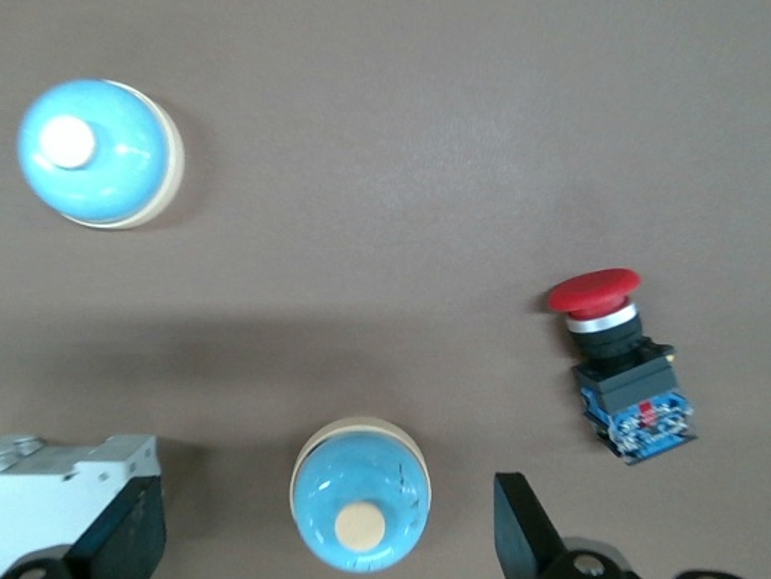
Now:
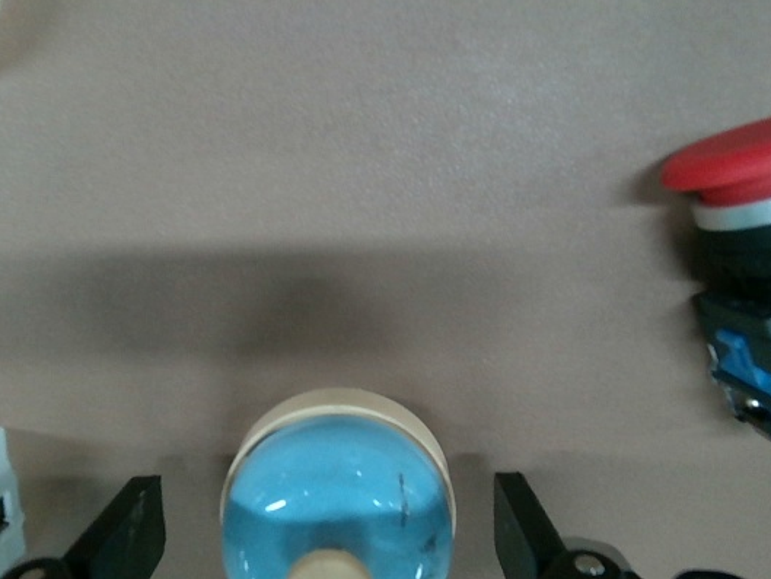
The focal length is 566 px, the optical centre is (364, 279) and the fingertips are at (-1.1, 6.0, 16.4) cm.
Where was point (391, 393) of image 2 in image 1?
[394, 420]
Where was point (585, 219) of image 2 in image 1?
[509, 320]
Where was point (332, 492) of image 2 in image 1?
[362, 472]
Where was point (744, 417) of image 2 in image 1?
[599, 439]
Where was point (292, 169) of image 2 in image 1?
[339, 286]
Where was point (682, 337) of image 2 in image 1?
[567, 391]
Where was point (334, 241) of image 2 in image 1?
[363, 328]
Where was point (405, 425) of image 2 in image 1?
[403, 439]
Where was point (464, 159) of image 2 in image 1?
[439, 283]
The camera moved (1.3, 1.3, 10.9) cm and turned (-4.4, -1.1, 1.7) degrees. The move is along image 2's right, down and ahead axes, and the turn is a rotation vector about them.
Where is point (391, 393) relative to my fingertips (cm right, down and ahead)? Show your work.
In image 1: (394, 420)
Lens distortion: small, but the shift is too small to rely on once the turn is undone
Depth by eye ≈ 15.9 cm
Right of the camera = (x - centre x) · depth / focal length = (391 - 364) · 15.9 / 566 = 0.8 cm
Down from the camera = (y - centre y) · depth / focal length = (393 - 279) · 15.9 / 566 = 3.2 cm
From the fingertips = (right, down, depth) - fingertips = (0.8, 3.2, 15.9) - (-1.1, 6.0, 16.4) = (1.9, -2.8, -0.5) cm
Between the fingers? no
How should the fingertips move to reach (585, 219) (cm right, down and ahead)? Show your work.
In image 1: (509, 320)
Lens distortion: small
Corrected for the turn = (509, 320) rotated by (4.4, 1.1, -1.7) degrees = (521, 272)
Disparity in x = 521 - 585 = -64 px
Pixels from centre = 521 - 364 = 157 px
Depth = (focal length · move right - pixels from centre · move ahead) / disparity = (566 · 1.3 - 157 · 10.9) / (-64) = (735.8 - 1711.3) / (-64) = -975.5 / (-64) = 15.2 cm
Right of the camera = (x - centre x) · depth / focal length = (585 - 364) · 15.2 / 566 = 5.9 cm
Down from the camera = (y - centre y) · depth / focal length = (219 - 279) · 15.2 / 566 = -1.6 cm
From the fingertips = (right, down, depth) - fingertips = (5.9, -1.6, 15.2) - (-1.1, 6.0, 16.4) = (7.0, -7.6, -1.2) cm
Between the fingers? no
